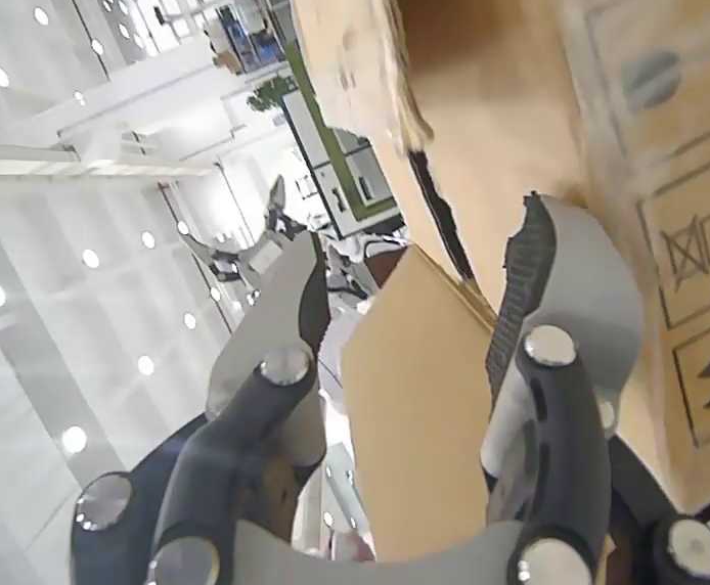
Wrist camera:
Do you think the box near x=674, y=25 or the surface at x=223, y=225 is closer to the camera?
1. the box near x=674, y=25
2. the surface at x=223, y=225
1. the box near x=674, y=25
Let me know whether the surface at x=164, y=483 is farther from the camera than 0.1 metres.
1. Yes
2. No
2. No
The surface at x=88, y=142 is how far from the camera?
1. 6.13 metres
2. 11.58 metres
1. 6.13 metres
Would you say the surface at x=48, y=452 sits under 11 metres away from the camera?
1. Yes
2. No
1. Yes
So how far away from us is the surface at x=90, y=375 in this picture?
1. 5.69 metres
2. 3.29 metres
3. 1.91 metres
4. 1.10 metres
1. 5.69 metres
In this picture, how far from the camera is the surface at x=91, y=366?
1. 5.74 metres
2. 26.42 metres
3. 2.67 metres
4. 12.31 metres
1. 5.74 metres
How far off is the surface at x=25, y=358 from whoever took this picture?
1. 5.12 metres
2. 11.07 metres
1. 5.12 metres
